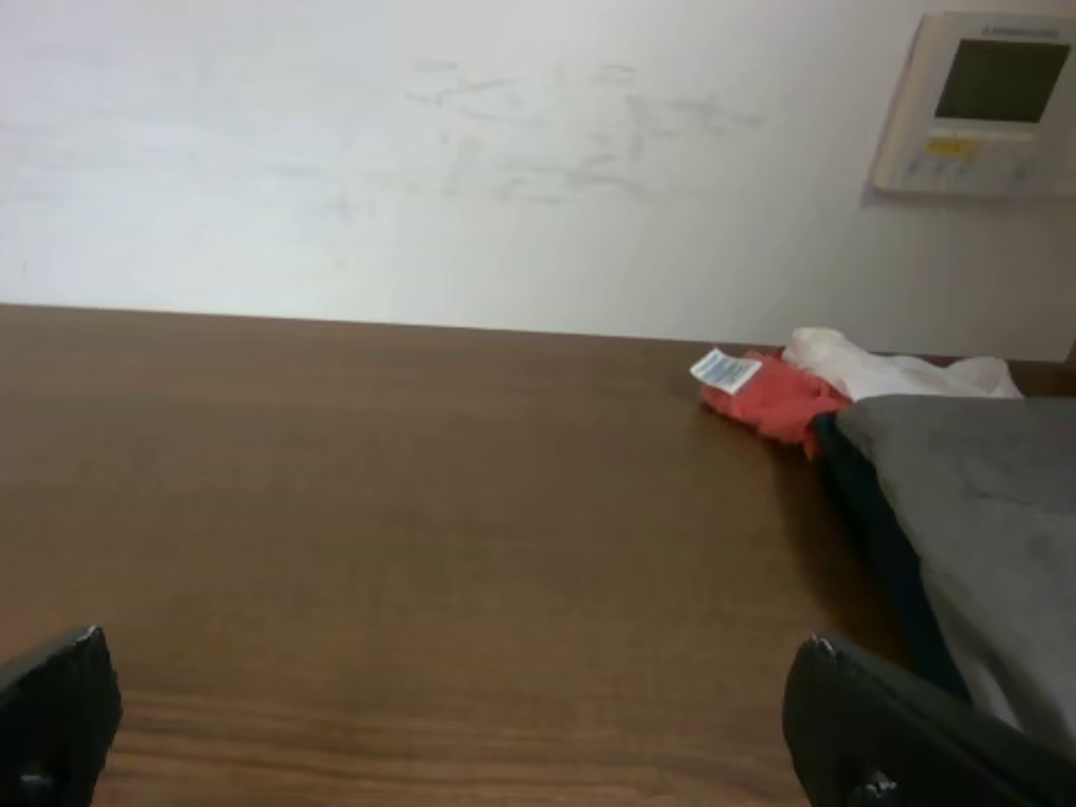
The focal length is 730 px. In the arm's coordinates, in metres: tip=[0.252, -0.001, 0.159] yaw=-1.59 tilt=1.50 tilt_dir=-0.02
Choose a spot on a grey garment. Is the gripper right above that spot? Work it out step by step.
Grey garment: at (1027, 483)
Where the gripper would land: below the picture
Gap right in the picture ≈ 0.299 m
Gap up in the picture ≈ 0.237 m
Picture right, in the arm's axes = (cos(yaw), sin(yaw)) = (cos(-1.59), sin(-1.59)) = (-0.019, -1.000)
Picture up, in the arm's axes = (-sin(yaw), cos(yaw)) = (1.000, -0.019)
Move = gap right * picture right + gap up * picture up = 0.299 * (-0.019, -1.000) + 0.237 * (1.000, -0.019) = (0.231, -0.304) m
Goal = tip + move = (0.252, -0.001) + (0.231, -0.304) = (0.483, -0.305) m
Length of the move = sqrt(0.231^2 + (-0.304)^2) = 0.382 m
Lined up (within 0.02 m)? 0.382 >= 0.02, so no
